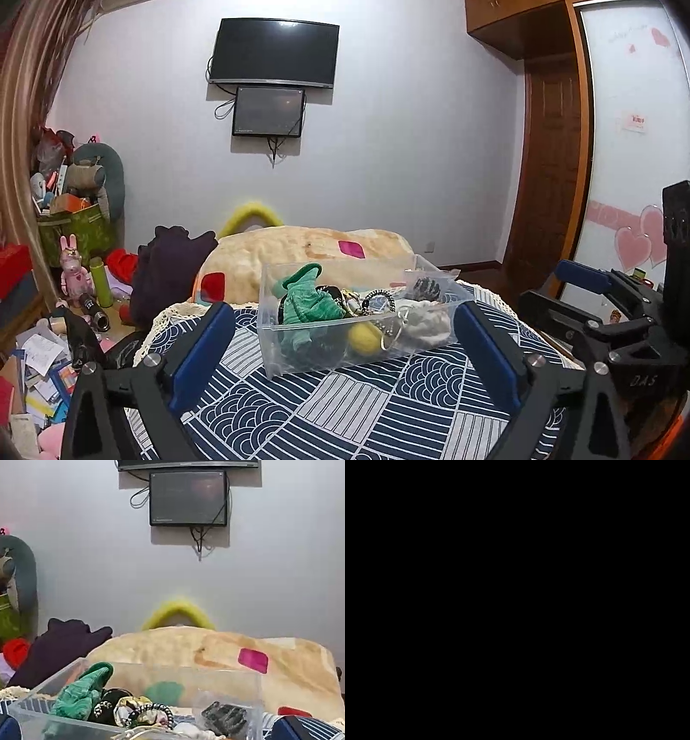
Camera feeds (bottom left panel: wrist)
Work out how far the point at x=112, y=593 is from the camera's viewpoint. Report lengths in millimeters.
I'd say 1722mm.
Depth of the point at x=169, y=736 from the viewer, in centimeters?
About 23.3cm from the camera.
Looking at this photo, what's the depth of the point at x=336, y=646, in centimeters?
Approximately 151.6cm.
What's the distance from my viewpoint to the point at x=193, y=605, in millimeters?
Maybe 1641mm.
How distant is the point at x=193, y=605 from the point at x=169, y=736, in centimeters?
Around 141.5cm.
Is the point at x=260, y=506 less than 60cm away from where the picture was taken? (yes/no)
no
